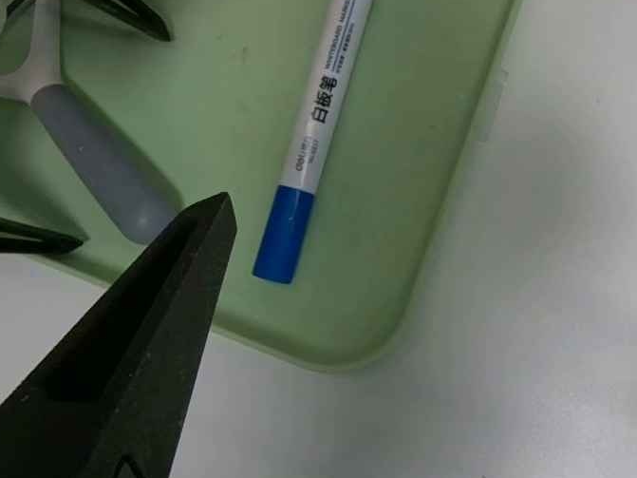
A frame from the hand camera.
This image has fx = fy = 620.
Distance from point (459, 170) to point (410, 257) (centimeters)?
4.1 centimeters
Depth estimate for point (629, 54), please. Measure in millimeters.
233 millimeters
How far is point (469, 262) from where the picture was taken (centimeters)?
24.5 centimeters
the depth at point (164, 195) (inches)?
10.7 inches
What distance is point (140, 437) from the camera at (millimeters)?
84 millimeters
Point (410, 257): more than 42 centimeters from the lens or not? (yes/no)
no
